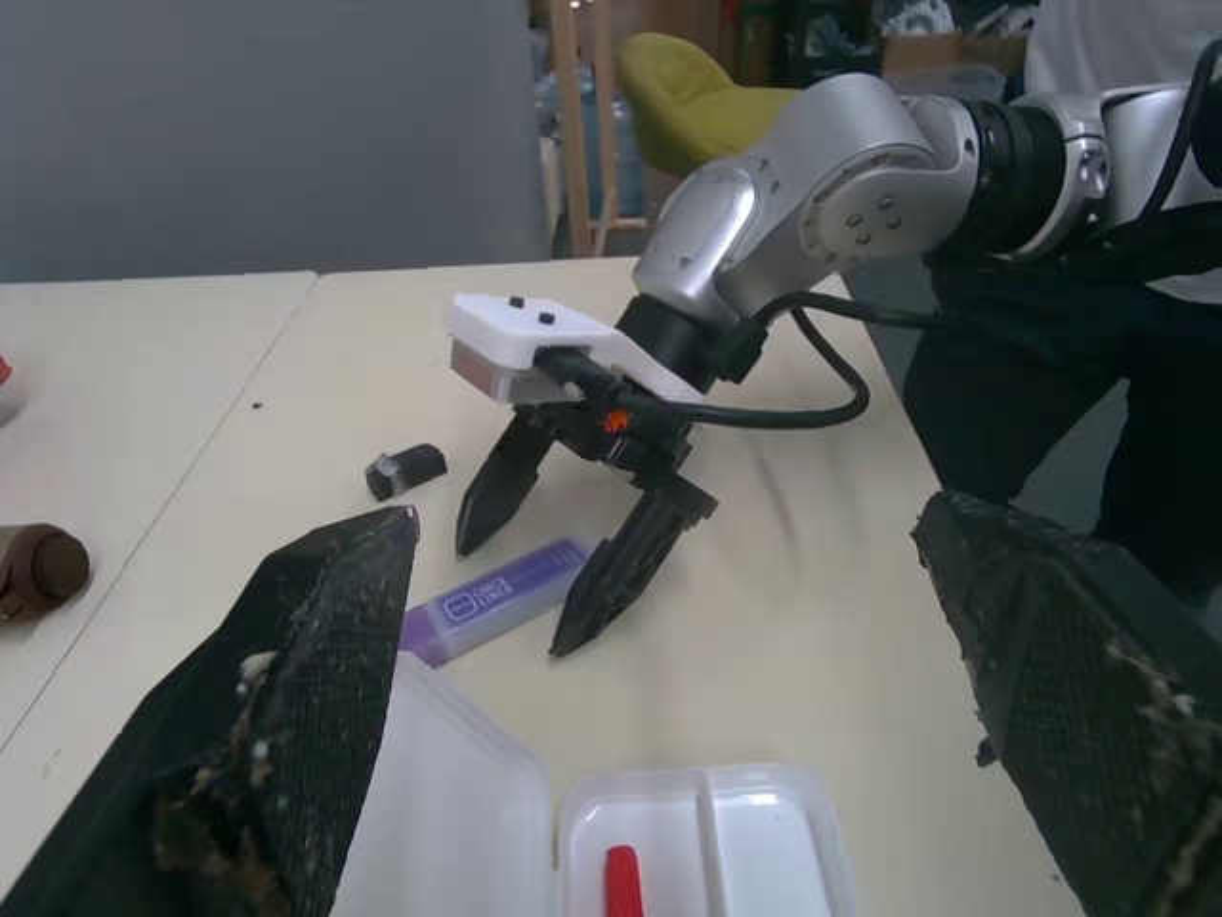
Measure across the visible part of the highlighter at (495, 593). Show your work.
True size: about 2.5 cm
Opposite edges: (485, 573), (512, 628)
Apparent size = sqrt((512 - 485)^2 + (628 - 573)^2) = 61 px
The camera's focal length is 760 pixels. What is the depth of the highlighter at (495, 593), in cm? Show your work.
Depth = focal length * true size / apparent size = 760 * 2.5 / 61 = 31.1 cm
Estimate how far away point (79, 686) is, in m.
0.302
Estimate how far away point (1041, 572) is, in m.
0.074
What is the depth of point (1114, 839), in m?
0.065
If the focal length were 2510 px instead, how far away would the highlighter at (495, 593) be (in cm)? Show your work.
Depth = focal length * true size / apparent size = 2510 * 2.5 / 61 = 102.9 cm
